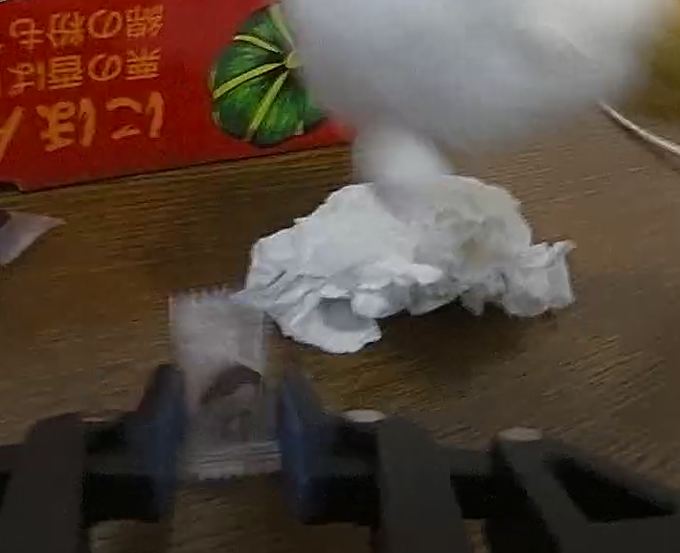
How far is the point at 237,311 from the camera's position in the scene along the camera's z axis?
186mm

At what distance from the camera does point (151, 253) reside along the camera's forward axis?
20.8 cm

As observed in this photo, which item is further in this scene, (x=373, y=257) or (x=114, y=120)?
(x=114, y=120)

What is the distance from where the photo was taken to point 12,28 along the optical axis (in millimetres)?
176

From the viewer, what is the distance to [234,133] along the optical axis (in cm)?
24.1

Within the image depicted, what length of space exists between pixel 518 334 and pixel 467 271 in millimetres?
31

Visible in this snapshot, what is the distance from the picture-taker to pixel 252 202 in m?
0.24

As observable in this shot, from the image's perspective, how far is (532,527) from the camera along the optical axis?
8.0 centimetres

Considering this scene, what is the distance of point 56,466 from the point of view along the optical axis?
0.08m

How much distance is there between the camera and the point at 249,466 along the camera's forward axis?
155 mm

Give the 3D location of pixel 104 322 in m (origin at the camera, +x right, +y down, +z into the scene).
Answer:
(-0.063, 0.013, 0.185)

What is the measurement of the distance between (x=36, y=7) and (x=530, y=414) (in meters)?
0.18

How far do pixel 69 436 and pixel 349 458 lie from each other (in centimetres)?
4.0

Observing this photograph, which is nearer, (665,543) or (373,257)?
(665,543)

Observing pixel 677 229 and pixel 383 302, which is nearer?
pixel 383 302

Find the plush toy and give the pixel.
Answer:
(572, 0)

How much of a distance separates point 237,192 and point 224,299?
59mm

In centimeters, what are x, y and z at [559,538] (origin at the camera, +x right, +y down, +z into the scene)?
(2.5, 2.9, 7.2)
